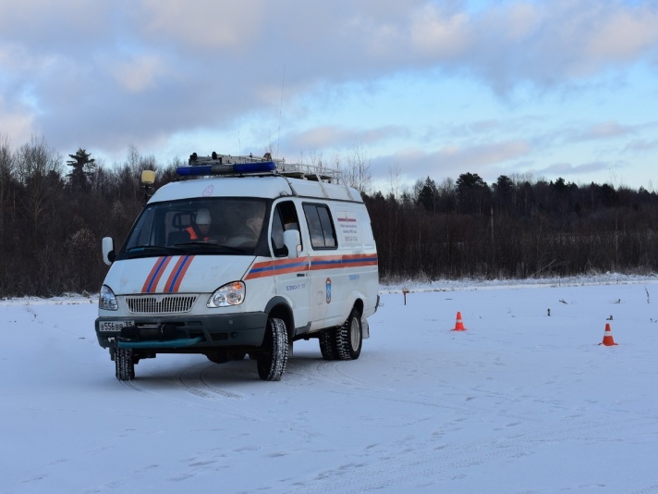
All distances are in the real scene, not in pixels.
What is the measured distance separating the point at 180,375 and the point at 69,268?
1077 inches

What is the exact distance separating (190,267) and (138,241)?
4.28ft

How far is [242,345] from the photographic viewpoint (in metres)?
10.7

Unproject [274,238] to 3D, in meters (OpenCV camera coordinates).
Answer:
(-0.68, -0.11, 11.63)

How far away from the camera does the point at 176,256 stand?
11.0m

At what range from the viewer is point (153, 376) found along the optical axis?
12.3 metres

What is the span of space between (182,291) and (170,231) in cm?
131

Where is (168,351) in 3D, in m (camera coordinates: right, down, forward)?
(-1.88, 1.22, 10.88)

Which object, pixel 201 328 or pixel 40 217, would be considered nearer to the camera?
pixel 201 328

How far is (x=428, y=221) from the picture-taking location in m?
47.7

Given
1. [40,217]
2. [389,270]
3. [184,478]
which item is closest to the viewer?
[184,478]

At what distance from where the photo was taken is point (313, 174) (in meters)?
14.0

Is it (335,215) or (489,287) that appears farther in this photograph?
(489,287)

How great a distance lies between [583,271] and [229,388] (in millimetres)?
38111

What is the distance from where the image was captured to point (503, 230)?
47555 mm

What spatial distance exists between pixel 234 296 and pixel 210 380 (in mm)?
1650

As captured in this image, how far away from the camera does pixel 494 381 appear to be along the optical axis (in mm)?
10953

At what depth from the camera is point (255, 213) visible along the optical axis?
11.6m

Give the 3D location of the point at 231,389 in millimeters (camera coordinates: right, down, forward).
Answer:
(-1144, 1665, 10884)

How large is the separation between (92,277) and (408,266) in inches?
623

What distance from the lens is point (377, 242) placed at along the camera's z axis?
4608cm

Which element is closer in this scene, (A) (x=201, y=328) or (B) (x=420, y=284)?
(A) (x=201, y=328)

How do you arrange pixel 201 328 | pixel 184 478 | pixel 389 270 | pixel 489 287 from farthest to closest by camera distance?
1. pixel 389 270
2. pixel 489 287
3. pixel 201 328
4. pixel 184 478
